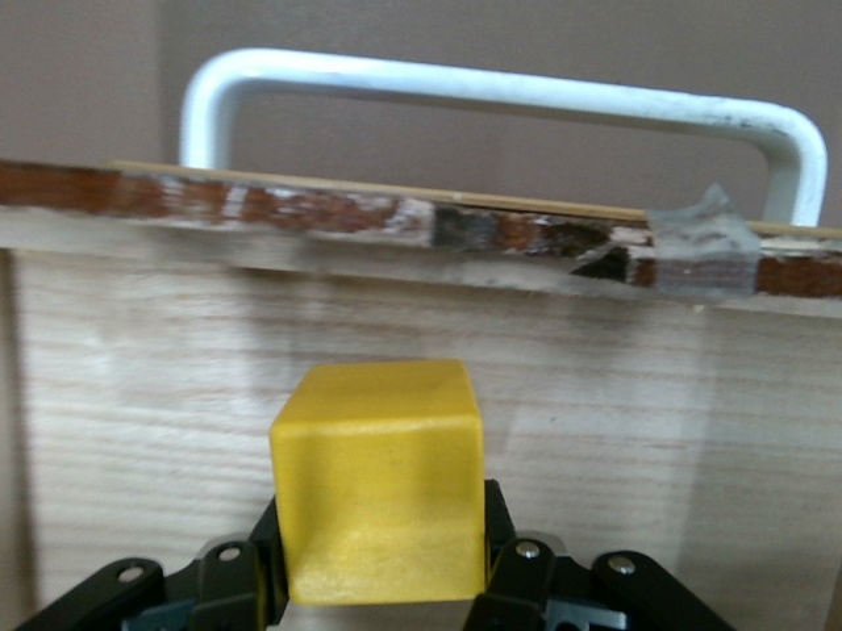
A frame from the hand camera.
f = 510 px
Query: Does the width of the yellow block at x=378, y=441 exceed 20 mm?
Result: Yep
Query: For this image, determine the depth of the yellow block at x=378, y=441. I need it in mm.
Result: 115
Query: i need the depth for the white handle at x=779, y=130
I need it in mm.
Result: 130
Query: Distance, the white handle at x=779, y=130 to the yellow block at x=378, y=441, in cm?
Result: 12.8
